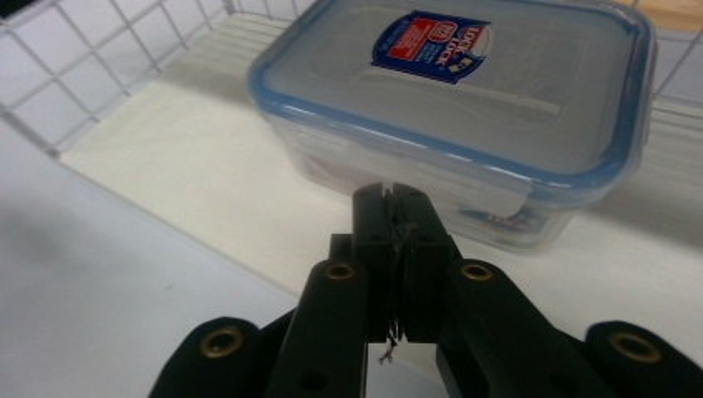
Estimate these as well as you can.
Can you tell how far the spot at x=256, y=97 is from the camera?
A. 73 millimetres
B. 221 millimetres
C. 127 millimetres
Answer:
C.
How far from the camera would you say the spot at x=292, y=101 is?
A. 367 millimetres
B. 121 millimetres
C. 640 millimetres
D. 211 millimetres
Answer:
B.
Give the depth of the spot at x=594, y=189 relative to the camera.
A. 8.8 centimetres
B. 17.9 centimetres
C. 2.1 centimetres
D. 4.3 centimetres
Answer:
A.
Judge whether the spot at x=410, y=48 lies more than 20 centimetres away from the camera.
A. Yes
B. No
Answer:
B.
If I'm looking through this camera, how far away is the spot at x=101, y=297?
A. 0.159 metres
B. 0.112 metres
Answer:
A.
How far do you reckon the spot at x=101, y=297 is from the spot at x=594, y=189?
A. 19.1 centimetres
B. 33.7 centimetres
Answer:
A.
